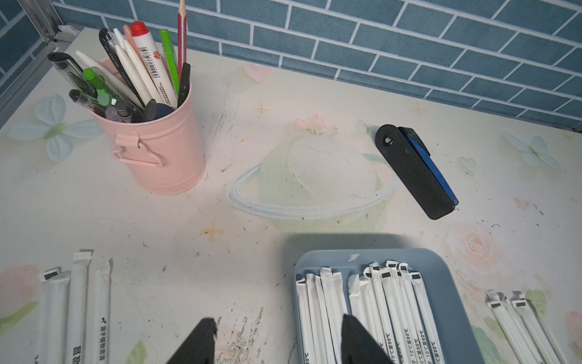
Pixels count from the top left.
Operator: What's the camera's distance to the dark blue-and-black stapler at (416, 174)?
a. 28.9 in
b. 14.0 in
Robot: b
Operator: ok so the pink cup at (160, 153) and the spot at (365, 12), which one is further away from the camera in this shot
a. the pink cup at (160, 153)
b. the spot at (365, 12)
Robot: b
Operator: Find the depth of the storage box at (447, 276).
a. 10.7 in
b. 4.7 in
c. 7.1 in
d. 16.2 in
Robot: a
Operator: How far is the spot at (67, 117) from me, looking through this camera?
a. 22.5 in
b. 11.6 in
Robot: b
